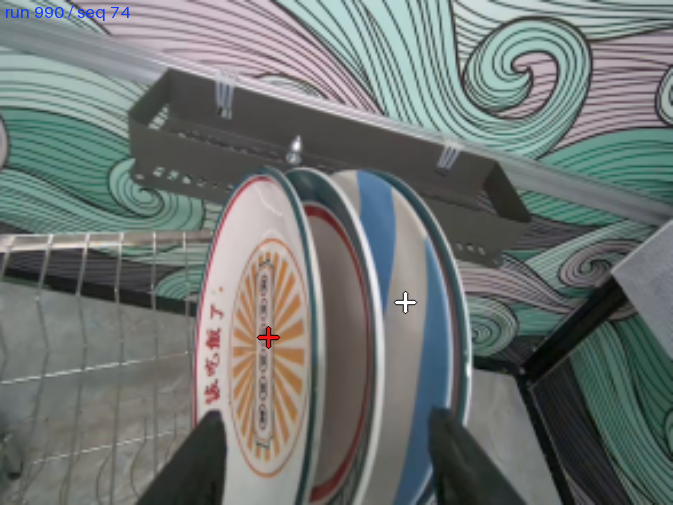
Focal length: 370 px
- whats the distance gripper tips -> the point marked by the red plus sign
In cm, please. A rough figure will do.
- Right now, the point marked by the red plus sign is 13 cm from the gripper tips.
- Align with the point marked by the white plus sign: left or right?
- To bring the tool in line with the point marked by the white plus sign, nudge it right.
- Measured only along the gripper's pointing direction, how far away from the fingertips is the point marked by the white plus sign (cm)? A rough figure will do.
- In the gripper's forward direction, the gap from the tips to the point marked by the white plus sign measures 8 cm.
